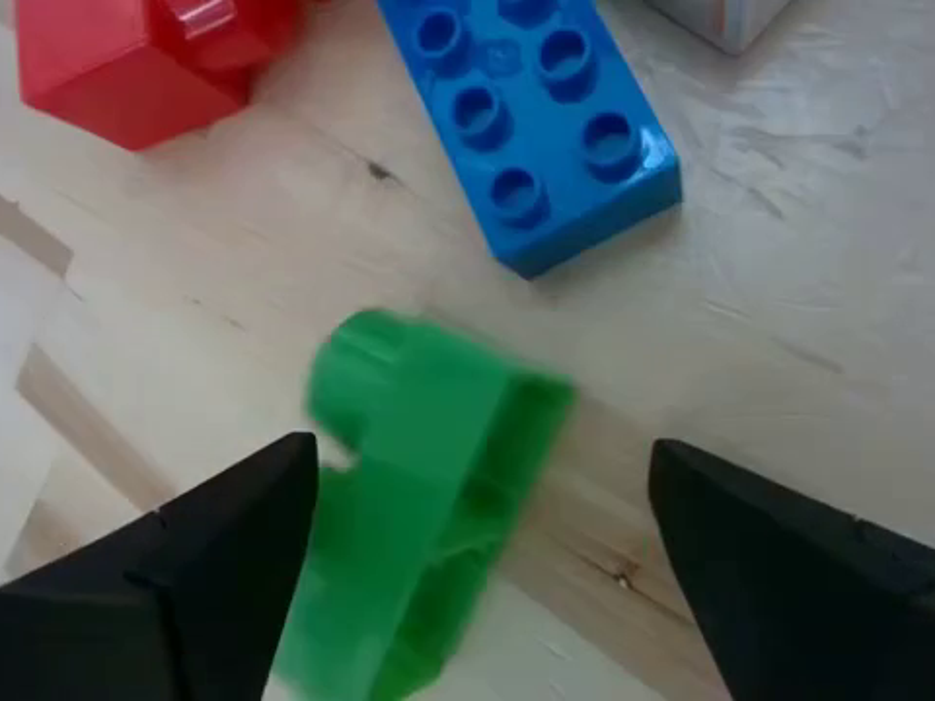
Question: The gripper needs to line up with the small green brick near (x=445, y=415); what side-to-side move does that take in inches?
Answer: 0.3 inches to the left

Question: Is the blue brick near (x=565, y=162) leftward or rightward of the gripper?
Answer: Right

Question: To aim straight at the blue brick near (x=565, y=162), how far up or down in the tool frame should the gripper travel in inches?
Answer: 1.9 inches up

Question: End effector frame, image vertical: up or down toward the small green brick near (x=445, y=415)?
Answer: Up

